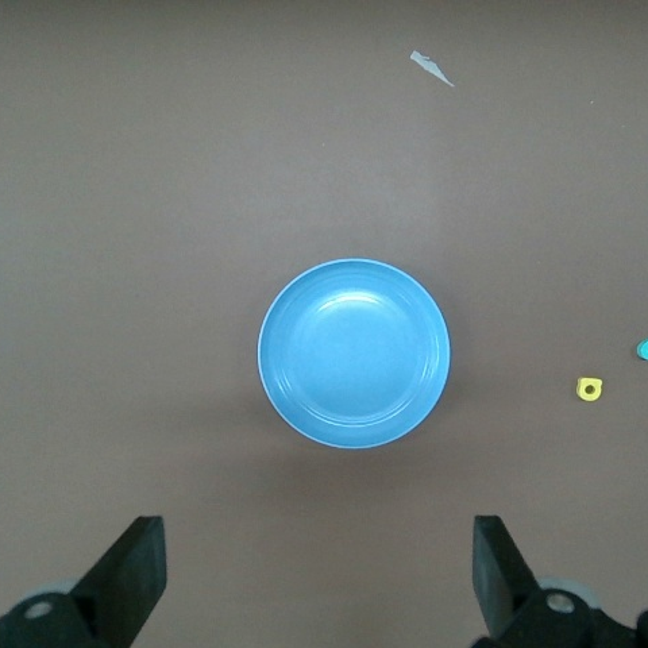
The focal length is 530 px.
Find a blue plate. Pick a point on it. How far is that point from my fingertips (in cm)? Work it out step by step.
Where the fingertips would meet: pixel (321, 527), depth ≈ 16.4 cm
Blue plate: pixel (355, 355), depth ≈ 55.7 cm
Ahead = object depth - fingertip depth = 55.7 - 16.4 = 39.3 cm
Right of the fingertips ≈ 1.2 cm
Down from the fingertips ≈ -3.5 cm
Total distance = √(ahead² + right² + down²) = √(39.3² + 1.2² + (-3.5)²) = 39.5 cm
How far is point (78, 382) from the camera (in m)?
0.557
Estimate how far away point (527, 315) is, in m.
0.563
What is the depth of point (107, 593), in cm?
11.4
